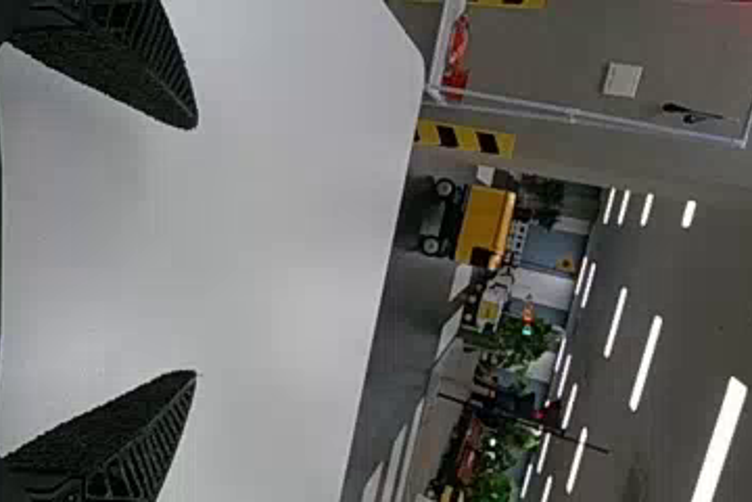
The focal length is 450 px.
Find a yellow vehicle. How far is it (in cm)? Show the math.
Pixel: (466, 235)
Edges: (459, 260), (476, 184)
Span in the image = sqrt((476 - 459)**2 + (260 - 184)**2) = 78 px
Actual span ~ 69.9 cm
Depth = focal length * actual span / span in the image = 450 * 69.9 / 78 = 403.3 cm
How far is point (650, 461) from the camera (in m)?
4.87
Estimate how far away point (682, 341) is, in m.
4.84
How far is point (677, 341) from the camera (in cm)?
497.8
